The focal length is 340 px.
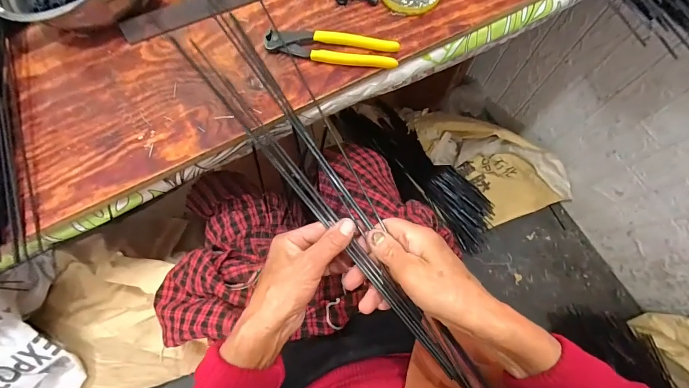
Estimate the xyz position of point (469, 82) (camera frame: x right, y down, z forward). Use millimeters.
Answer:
(438, -389, 1191)

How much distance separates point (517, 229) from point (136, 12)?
3.735 feet

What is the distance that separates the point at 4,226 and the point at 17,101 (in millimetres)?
160

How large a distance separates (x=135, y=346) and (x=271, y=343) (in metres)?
0.60

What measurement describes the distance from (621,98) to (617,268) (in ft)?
1.79

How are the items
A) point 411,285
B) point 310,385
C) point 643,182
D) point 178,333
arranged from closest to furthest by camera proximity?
point 411,285 → point 310,385 → point 178,333 → point 643,182

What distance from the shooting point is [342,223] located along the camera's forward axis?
0.34 meters

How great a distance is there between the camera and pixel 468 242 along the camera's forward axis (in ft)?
3.62

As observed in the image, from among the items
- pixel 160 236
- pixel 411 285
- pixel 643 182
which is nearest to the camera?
pixel 411 285

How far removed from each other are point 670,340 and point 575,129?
0.61m

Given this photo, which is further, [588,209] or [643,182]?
[588,209]

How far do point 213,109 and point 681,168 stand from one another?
977 millimetres

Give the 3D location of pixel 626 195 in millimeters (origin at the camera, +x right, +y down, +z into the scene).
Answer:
(762, 5, 922)

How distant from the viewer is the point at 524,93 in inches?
42.55

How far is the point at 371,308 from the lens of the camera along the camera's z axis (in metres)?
0.33

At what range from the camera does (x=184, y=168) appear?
402mm

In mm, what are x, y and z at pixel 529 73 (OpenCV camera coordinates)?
(555, -361, 1019)

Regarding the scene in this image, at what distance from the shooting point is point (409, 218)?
54.1 cm

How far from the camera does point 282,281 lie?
11.86 inches

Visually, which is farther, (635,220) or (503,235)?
(503,235)

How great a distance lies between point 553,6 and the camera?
1.619 ft

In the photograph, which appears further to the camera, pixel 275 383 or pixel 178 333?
pixel 178 333

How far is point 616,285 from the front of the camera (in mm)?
1069
